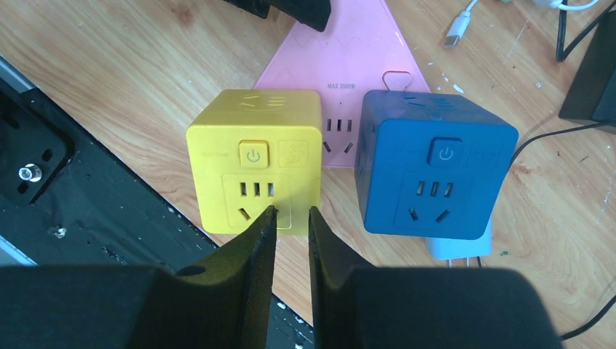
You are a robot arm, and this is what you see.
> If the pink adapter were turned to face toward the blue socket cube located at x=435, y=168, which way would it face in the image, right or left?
right
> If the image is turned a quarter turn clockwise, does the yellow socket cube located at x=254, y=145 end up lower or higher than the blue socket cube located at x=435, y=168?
higher
